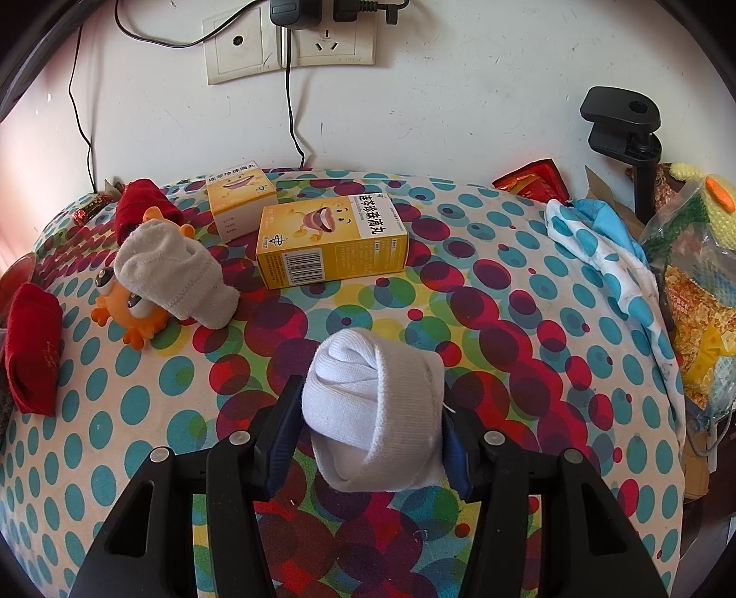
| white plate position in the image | Not visible. |
| orange toy pixel | (129, 308) |
| estimated 3D distance, the surface at (448, 536) to the surface at (321, 476) (cm) | 5.9 |
| the grey rolled sock at (175, 276) distance to camera (cm) | 10.9 |
| camera depth of the rolled white sock at (373, 410) (cm) | 8.1 |
| distance camera to the surface at (214, 216) (cm) | 17.3 |
